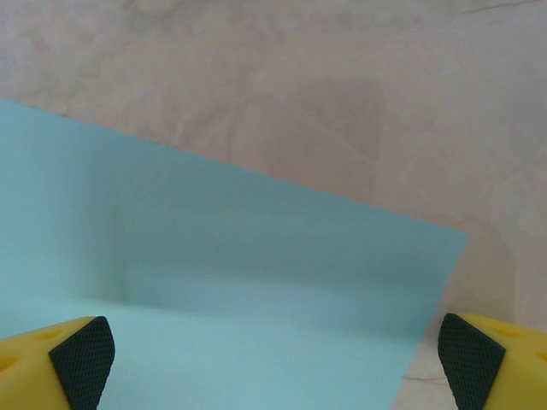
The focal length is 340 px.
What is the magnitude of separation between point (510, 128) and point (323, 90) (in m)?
0.04

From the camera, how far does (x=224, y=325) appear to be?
4.05 inches

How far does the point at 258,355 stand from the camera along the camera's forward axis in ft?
0.34

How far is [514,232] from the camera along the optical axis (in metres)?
0.08

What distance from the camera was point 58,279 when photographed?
4.27 inches

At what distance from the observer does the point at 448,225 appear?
0.282 feet

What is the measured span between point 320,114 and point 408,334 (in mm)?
66

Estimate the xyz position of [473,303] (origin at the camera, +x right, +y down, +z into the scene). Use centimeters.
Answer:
(5.5, 2.6, 9.0)

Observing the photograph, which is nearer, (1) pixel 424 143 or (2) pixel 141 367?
(1) pixel 424 143

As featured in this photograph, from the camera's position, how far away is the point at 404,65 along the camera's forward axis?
79 millimetres

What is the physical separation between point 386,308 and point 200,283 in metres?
0.05

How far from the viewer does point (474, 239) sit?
0.281ft

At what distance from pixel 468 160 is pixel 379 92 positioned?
0.090 feet

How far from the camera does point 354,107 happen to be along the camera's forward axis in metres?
0.08

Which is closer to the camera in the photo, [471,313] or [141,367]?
[471,313]

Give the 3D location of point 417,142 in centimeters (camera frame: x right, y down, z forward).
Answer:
(3.7, -1.6, 8.3)

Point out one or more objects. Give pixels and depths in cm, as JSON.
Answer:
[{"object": "sheet", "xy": [214, 282], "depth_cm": 10.0}]
